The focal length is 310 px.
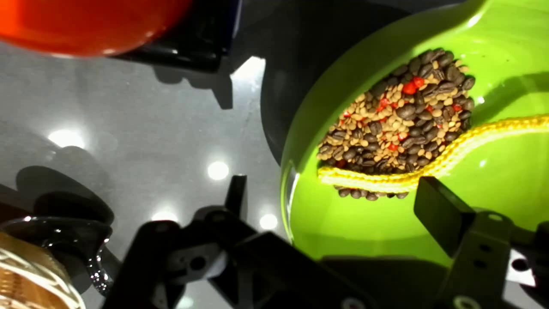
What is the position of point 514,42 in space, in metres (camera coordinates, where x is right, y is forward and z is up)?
(0.142, 0.187, 0.067)

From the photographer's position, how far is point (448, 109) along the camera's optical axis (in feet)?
0.72

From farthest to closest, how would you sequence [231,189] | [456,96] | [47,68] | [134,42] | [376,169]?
[376,169]
[456,96]
[47,68]
[231,189]
[134,42]

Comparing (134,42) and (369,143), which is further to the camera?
(369,143)

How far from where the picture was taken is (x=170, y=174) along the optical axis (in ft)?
0.78

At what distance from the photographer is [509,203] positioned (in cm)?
22.8

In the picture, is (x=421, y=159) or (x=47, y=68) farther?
(x=421, y=159)

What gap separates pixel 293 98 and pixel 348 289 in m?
0.16

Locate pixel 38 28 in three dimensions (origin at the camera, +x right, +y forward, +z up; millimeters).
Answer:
(-66, 88, 35)

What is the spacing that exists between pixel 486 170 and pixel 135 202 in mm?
271

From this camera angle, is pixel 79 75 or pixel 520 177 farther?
pixel 520 177

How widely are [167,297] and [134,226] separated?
0.19 m

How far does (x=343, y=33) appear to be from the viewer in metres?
0.20

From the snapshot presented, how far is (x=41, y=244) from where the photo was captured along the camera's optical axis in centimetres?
22.6

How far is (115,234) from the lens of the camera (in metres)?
0.26

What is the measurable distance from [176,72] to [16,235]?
0.16 meters

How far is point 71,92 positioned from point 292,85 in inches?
5.50

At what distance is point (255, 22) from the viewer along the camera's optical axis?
18.7cm

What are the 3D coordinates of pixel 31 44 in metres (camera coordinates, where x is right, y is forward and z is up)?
(-0.071, 0.091, 0.032)

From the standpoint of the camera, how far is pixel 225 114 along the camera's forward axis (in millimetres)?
218

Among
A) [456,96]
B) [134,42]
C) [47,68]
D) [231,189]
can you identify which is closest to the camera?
[134,42]

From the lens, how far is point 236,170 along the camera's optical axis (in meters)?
0.24

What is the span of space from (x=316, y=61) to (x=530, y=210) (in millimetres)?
180
